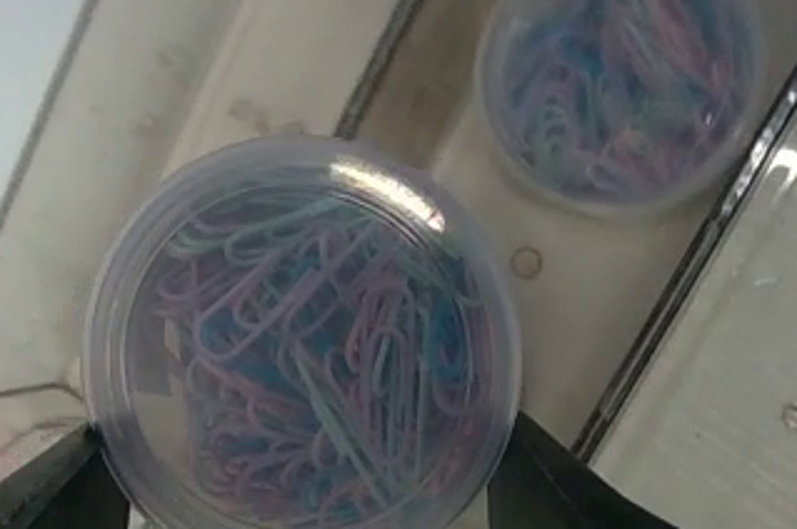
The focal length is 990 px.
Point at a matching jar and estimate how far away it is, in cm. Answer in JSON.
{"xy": [618, 73], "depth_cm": 24.9}
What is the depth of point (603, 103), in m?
0.25
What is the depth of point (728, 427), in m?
0.25
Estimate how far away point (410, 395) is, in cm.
13.8
